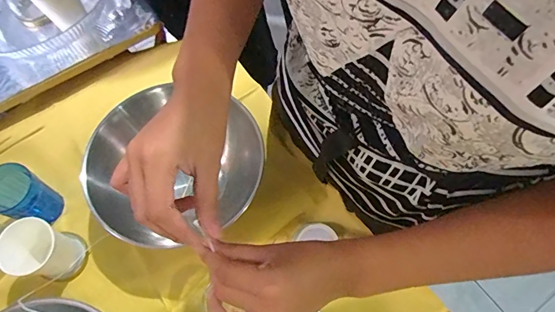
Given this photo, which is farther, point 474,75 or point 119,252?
point 119,252

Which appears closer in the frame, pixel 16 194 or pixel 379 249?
pixel 379 249

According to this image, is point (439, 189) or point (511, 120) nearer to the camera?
point (511, 120)

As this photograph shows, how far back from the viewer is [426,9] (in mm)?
202

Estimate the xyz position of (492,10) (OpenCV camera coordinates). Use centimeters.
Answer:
(9.9, -6.7, 18.0)

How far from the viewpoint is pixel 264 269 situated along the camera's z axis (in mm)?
298

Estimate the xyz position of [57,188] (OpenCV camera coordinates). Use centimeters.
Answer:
(-34.9, 5.3, 64.0)

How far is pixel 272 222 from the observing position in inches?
22.96

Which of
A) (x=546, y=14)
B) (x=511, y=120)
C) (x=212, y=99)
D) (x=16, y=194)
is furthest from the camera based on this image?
(x=16, y=194)

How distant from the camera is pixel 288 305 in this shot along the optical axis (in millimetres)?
299

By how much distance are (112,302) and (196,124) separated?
0.38m

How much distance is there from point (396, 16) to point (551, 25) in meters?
0.07

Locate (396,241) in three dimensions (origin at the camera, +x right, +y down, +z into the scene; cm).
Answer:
(10.4, 7.5, 33.4)

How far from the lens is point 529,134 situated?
193 mm

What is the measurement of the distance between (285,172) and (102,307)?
1.062 feet

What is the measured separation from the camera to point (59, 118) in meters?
0.69

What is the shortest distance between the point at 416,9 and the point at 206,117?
167 millimetres

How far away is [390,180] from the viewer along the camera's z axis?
1.220ft

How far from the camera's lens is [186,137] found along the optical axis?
0.941 ft

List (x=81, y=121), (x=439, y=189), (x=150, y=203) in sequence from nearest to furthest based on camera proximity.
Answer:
(x=150, y=203) < (x=439, y=189) < (x=81, y=121)

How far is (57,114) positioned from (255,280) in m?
0.56

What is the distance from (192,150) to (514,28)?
0.691ft

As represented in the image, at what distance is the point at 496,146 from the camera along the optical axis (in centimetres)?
21.4
